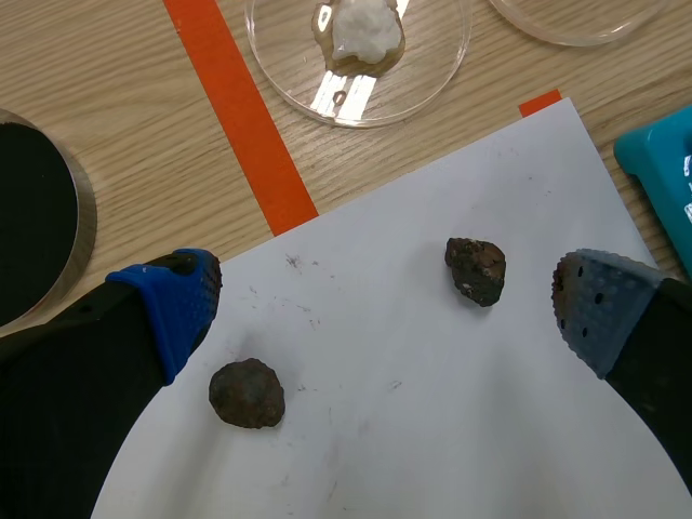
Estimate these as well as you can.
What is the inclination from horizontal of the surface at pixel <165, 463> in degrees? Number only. 0
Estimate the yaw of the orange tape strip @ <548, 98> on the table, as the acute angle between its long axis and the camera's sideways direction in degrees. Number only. 27
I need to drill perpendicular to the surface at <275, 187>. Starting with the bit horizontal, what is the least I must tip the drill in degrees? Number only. 90
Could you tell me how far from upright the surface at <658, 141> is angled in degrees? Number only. 85
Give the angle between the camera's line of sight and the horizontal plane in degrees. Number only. 84
